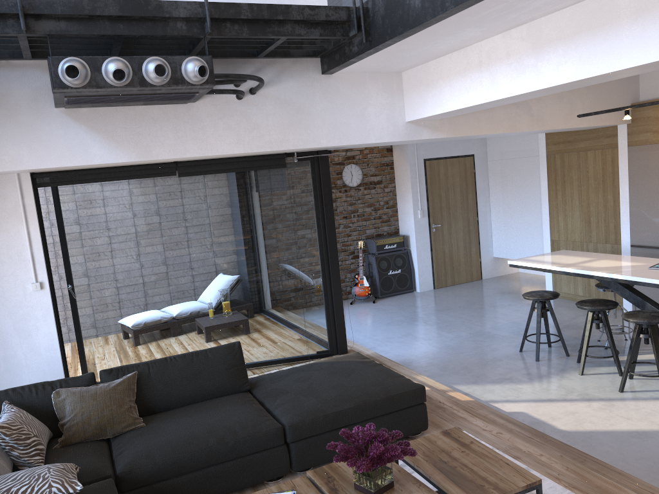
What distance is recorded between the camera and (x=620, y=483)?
3247 mm

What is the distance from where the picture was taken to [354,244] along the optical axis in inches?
363

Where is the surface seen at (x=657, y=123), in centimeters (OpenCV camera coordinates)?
(359, -145, 625)

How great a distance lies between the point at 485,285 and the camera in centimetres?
929

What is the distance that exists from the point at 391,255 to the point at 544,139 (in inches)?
113

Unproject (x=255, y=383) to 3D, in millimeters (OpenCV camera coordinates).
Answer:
(-537, 933, 4160)

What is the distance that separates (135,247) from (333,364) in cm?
234

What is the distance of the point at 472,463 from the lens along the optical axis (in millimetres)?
2747

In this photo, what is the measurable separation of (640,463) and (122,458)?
3161mm

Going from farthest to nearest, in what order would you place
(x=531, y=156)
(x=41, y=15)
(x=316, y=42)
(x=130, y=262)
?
(x=531, y=156)
(x=130, y=262)
(x=316, y=42)
(x=41, y=15)

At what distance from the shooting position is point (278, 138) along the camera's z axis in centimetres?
479

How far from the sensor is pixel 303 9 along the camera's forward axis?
403 cm

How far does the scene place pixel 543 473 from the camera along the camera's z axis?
3.24m

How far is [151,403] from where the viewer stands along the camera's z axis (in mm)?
3732

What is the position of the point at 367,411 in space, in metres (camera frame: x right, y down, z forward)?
(0.24, 1.00, 3.64)

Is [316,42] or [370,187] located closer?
[316,42]

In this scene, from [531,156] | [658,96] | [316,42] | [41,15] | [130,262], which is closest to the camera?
[41,15]

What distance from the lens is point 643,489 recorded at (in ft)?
10.4

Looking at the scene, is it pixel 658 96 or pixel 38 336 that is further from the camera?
pixel 658 96

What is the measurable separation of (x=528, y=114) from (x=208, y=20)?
3590 millimetres

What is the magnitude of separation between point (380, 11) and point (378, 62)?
733 mm

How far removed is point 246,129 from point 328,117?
0.75 meters

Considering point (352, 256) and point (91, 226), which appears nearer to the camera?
point (91, 226)
